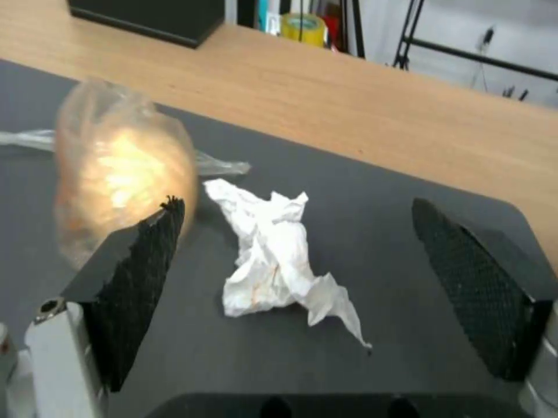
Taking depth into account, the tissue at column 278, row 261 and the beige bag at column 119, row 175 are 4 inches apart.
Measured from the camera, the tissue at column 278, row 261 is 7 inches away.
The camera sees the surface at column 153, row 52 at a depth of 14 inches.
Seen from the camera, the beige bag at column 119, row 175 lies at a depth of 6 inches.
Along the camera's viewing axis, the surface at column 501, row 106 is 17 inches out.
